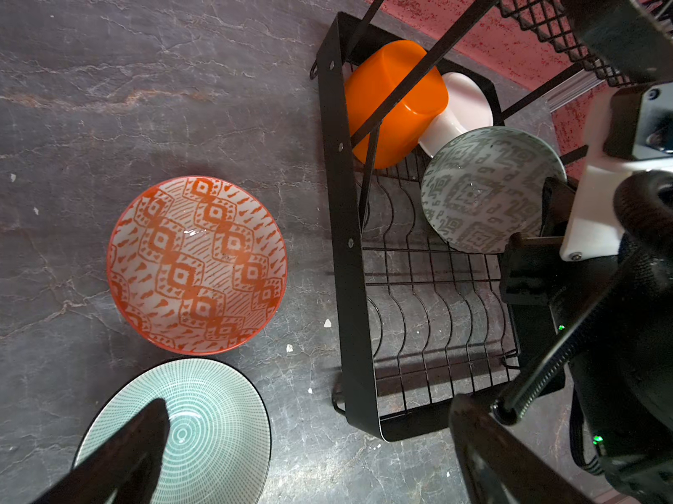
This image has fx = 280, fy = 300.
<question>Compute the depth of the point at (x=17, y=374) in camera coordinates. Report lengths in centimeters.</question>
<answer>roughly 17.5 centimeters</answer>
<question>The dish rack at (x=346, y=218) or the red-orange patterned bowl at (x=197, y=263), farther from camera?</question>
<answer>the dish rack</answer>
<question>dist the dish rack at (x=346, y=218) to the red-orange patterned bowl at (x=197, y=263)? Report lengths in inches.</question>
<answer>roughly 5.6 inches</answer>
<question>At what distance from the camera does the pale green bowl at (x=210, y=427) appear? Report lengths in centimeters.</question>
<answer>roughly 21.7 centimeters</answer>
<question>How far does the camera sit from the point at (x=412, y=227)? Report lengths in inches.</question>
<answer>roughly 15.4 inches</answer>
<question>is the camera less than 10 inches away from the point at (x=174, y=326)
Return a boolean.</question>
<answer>true</answer>
